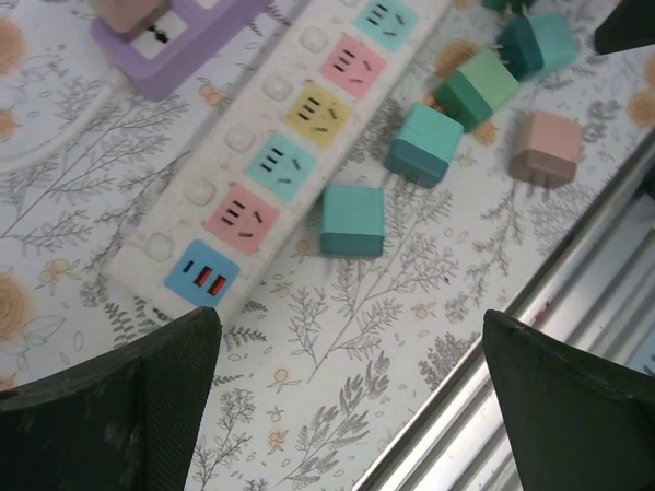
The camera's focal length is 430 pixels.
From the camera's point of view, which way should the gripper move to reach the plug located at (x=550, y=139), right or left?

Right.

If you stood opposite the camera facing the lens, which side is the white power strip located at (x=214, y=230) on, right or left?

Right.

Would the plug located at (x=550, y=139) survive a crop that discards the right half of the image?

No.

